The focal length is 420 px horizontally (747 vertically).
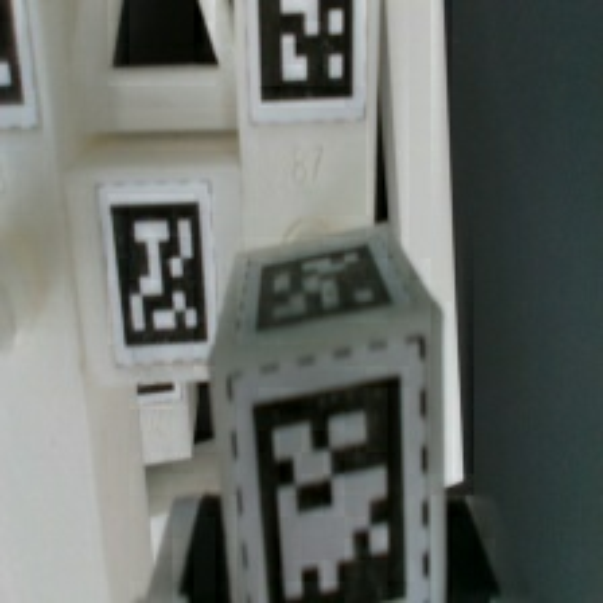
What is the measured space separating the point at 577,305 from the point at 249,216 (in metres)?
0.180

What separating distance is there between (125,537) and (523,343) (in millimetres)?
183

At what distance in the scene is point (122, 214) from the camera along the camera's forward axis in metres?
0.098

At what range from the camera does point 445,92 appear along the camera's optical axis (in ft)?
0.519

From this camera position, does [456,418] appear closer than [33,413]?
No

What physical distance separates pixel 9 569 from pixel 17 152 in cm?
6.5

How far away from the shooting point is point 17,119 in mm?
92

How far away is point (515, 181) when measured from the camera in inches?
7.61

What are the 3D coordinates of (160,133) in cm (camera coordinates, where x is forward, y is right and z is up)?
(10.3, -3.5, 2.2)

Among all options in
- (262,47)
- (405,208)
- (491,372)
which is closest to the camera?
(262,47)

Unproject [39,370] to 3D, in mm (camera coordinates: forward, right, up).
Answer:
(103, -65, -10)

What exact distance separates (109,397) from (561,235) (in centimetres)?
19.4

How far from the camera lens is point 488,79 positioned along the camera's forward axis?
0.184m

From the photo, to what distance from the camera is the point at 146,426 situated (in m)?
0.181

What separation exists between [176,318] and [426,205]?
103 millimetres

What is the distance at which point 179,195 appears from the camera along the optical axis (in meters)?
0.097

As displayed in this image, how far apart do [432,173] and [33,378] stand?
13.5 centimetres

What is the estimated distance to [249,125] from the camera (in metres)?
0.096

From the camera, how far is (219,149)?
0.326 ft

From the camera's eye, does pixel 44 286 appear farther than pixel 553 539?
No

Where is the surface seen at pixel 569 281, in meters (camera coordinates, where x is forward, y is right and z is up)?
(0.203, 0.125, 0.004)

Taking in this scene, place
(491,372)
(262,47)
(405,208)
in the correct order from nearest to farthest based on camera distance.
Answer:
(262,47) < (405,208) < (491,372)
